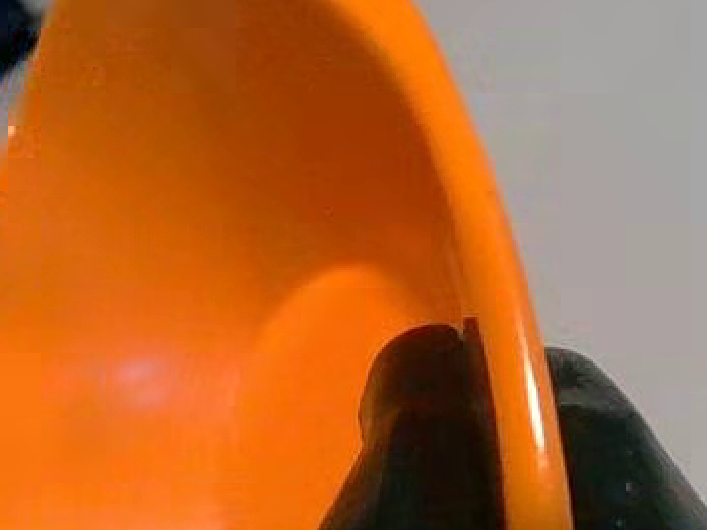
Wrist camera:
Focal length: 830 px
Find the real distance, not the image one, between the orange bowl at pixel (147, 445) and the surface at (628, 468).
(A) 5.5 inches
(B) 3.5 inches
A
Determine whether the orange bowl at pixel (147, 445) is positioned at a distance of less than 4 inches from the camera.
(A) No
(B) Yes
A
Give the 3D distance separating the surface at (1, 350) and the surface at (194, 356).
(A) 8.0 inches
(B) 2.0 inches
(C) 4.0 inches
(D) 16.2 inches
B
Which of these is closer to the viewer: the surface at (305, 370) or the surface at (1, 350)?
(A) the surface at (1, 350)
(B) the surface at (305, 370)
B
